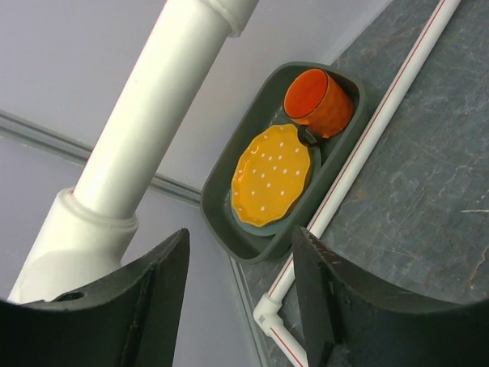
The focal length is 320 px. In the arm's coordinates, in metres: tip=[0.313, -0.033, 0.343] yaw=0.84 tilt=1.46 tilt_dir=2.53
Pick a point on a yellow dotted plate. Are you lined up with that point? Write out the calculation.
Yellow dotted plate: pixel (270, 180)
Where the gripper would land if it went straight down: (459, 314)
Offset right in the picture ≈ -0.222 m
Offset up in the picture ≈ 0.259 m
Picture right, in the arm's axes = (cos(yaw), sin(yaw)) = (cos(0.84), sin(0.84)) = (0.667, 0.745)
Picture up, in the arm's axes = (-sin(yaw), cos(yaw)) = (-0.745, 0.667)
Move = offset right * picture right + offset up * picture up = -0.222 * (0.667, 0.745) + 0.259 * (-0.745, 0.667) = (-0.341, 0.007) m
Target = tip + move = (0.313, -0.033) + (-0.341, 0.007) = (-0.028, -0.026) m
Length of the move = sqrt((-0.341)^2 + 0.007^2) = 0.341 m
Lined up (within 0.02 m)? 0.341 >= 0.02, so no
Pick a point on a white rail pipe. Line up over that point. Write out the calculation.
White rail pipe: pixel (270, 302)
Where the gripper would land if it went straight down: (459, 314)
Offset right in the picture ≈ -0.247 m
Offset up in the picture ≈ 0.047 m
Picture right, in the arm's axes = (cos(yaw), sin(yaw)) = (cos(0.84), sin(0.84)) = (0.667, 0.745)
Picture up, in the arm's axes = (-sin(yaw), cos(yaw)) = (-0.745, 0.667)
Move = offset right * picture right + offset up * picture up = -0.247 * (0.667, 0.745) + 0.047 * (-0.745, 0.667) = (-0.200, -0.153) m
Target = tip + move = (0.313, -0.033) + (-0.200, -0.153) = (0.113, -0.186) m
Length of the move = sqrt((-0.200)^2 + (-0.153)^2) = 0.252 m
Already lined up (within 0.02 m)? 0.252 >= 0.02, so no
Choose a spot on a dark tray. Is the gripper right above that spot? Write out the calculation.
Dark tray: pixel (247, 249)
Where the gripper would land if it went straight down: (459, 314)
Offset right in the picture ≈ -0.285 m
Offset up in the picture ≈ 0.144 m
Picture right, in the arm's axes = (cos(yaw), sin(yaw)) = (cos(0.84), sin(0.84)) = (0.667, 0.745)
Picture up, in the arm's axes = (-sin(yaw), cos(yaw)) = (-0.745, 0.667)
Move = offset right * picture right + offset up * picture up = -0.285 * (0.667, 0.745) + 0.144 * (-0.745, 0.667) = (-0.297, -0.116) m
Target = tip + move = (0.313, -0.033) + (-0.297, -0.116) = (0.016, -0.149) m
Length of the move = sqrt((-0.297)^2 + (-0.116)^2) = 0.319 m
Lined up (within 0.02 m)? 0.319 >= 0.02, so no
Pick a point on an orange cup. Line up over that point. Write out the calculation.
Orange cup: pixel (316, 104)
Where the gripper would land if it went straight down: (459, 314)
Offset right in the picture ≈ -0.073 m
Offset up in the picture ≈ 0.304 m
Picture right, in the arm's axes = (cos(yaw), sin(yaw)) = (cos(0.84), sin(0.84)) = (0.667, 0.745)
Picture up, in the arm's axes = (-sin(yaw), cos(yaw)) = (-0.745, 0.667)
Move = offset right * picture right + offset up * picture up = -0.073 * (0.667, 0.745) + 0.304 * (-0.745, 0.667) = (-0.275, 0.148) m
Target = tip + move = (0.313, -0.033) + (-0.275, 0.148) = (0.038, 0.115) m
Length of the move = sqrt((-0.275)^2 + 0.148^2) = 0.312 m
Already lined up (within 0.02 m)? 0.312 >= 0.02, so no
